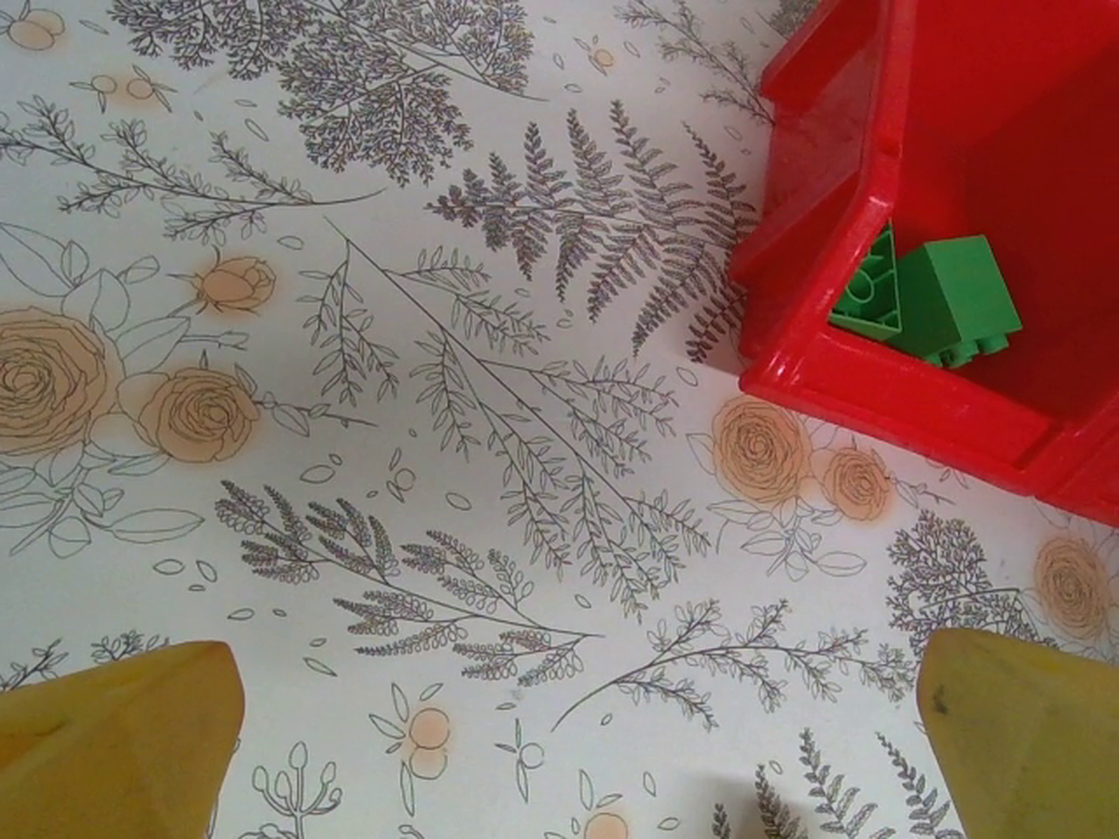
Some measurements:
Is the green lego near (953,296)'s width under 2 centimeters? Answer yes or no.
No.
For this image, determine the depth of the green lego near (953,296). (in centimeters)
24.1 centimeters.
